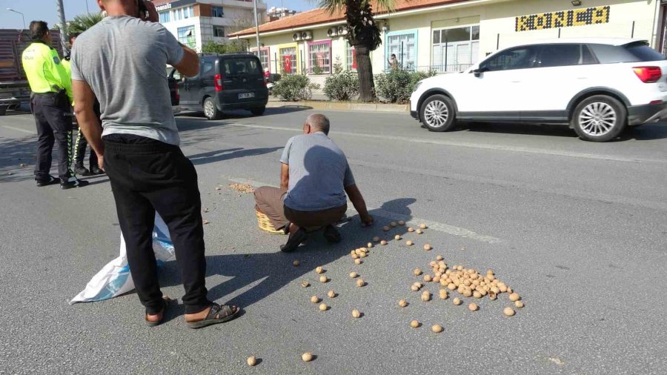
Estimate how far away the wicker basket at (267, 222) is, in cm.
449.2
